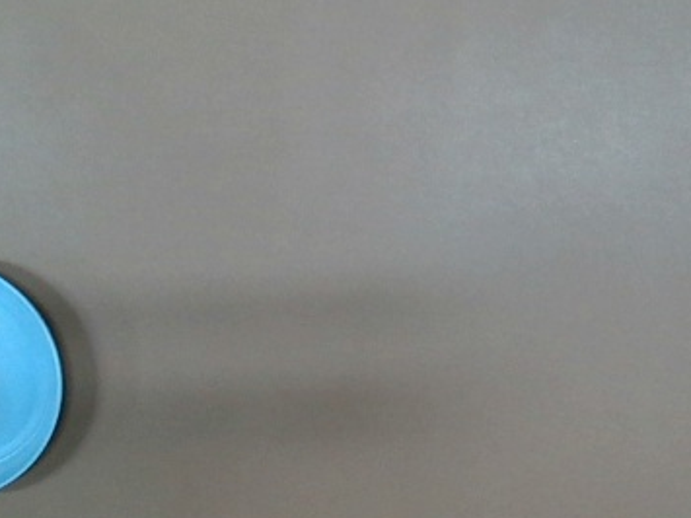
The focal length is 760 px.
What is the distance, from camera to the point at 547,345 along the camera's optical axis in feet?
1.935

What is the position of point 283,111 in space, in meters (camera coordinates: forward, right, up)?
(0.605, -0.048, 0.116)

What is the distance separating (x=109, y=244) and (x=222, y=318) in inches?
4.30

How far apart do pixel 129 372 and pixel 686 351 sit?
1.486ft

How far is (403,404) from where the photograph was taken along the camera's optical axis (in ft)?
2.002

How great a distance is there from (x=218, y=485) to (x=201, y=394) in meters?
0.079

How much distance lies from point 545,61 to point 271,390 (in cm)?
34.2

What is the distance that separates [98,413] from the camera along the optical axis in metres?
0.647

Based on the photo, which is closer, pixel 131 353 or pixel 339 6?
pixel 339 6

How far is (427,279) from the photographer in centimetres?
59.9

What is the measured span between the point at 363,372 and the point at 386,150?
179 mm

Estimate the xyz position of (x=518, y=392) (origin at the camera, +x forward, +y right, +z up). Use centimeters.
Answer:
(59.6, 14.0, -10.8)

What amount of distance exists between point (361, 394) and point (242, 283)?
131 millimetres

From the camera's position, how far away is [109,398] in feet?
2.113

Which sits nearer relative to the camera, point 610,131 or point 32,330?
point 610,131

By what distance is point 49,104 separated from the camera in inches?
24.83

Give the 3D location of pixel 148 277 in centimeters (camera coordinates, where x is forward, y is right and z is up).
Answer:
(63.1, -15.7, -1.5)

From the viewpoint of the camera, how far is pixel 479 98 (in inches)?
22.92

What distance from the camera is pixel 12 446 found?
2.112ft

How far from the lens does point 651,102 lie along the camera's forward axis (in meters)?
0.563
